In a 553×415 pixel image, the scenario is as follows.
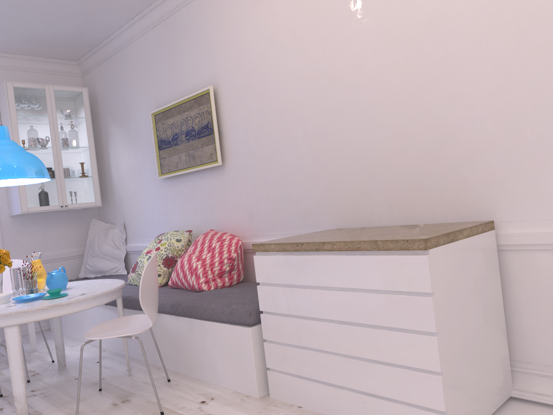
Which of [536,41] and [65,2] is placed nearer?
[536,41]

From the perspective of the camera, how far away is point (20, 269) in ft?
10.7

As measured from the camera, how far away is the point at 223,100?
3.77 metres

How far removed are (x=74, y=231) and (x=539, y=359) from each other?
15.6 feet

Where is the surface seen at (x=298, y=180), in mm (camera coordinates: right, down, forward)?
(149, -186, 3268)

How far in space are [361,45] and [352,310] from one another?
1.57m

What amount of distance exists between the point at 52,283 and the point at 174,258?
1.00 meters

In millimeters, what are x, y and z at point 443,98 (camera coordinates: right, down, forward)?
(862, -563, 2479)

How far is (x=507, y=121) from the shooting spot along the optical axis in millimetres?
2261

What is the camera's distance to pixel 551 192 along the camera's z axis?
2151 millimetres

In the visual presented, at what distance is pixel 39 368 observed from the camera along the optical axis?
3.68m

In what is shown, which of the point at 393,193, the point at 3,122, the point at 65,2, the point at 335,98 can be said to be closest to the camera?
the point at 393,193

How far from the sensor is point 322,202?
313 centimetres

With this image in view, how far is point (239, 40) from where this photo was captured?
357 cm

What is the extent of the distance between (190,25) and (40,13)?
1369 mm

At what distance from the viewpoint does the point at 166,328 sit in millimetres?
3255

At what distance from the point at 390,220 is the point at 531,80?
1016 millimetres

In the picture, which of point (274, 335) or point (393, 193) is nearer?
point (274, 335)

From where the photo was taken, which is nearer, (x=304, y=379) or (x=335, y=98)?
(x=304, y=379)

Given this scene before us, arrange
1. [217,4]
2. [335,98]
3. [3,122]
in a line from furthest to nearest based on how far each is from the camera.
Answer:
[3,122]
[217,4]
[335,98]

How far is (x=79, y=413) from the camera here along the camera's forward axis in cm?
269

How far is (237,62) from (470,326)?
250cm

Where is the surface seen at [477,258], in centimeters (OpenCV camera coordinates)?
(91, 23, 215)
